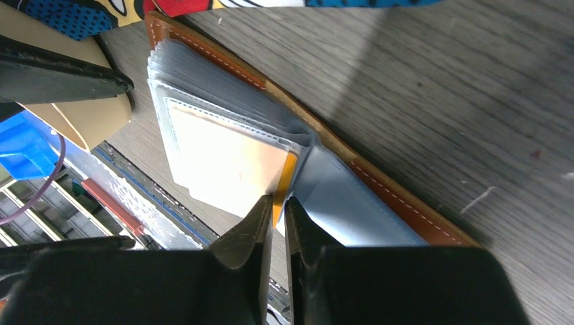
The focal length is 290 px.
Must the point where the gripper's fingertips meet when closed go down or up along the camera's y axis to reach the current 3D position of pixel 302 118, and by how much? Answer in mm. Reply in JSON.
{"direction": "up", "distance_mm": 36}

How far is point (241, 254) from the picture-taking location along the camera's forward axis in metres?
0.075

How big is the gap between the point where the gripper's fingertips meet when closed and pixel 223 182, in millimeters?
30

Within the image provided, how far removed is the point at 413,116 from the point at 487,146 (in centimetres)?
2.0

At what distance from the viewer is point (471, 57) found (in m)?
0.066

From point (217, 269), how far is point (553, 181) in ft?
0.277

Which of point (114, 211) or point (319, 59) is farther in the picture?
point (114, 211)

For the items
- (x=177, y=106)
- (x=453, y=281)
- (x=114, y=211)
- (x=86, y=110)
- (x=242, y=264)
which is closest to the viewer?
(x=453, y=281)

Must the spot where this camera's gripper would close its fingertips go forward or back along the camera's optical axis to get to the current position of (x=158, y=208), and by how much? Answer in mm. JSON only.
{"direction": "forward", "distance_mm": 283}

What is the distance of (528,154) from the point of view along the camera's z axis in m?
0.072

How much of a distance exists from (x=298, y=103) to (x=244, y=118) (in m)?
0.021

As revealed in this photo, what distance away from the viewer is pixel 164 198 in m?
0.382

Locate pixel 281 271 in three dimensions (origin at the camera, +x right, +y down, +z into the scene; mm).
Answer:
(-2, 100, 277)

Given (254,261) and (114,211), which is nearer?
(254,261)

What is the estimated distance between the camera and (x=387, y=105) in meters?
0.088

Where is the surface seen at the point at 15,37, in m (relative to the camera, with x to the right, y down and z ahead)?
(-0.135, -0.065, 0.147)

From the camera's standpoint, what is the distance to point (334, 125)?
0.351 feet

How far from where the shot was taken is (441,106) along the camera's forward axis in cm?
7.8

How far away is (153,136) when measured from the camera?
9.46 inches

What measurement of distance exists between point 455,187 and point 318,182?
0.157ft

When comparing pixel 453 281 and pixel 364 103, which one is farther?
pixel 364 103

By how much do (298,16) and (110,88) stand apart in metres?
0.099

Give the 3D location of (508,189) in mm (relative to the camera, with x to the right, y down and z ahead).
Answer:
(64, 7, 82)

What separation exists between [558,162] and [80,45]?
0.217 meters

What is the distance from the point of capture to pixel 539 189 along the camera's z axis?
0.251 ft

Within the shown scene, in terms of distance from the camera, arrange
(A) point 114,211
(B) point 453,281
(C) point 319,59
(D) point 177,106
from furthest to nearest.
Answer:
(A) point 114,211
(D) point 177,106
(C) point 319,59
(B) point 453,281

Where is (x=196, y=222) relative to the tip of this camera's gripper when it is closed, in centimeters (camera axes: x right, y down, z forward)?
(-10.4, 5.1, 21.1)
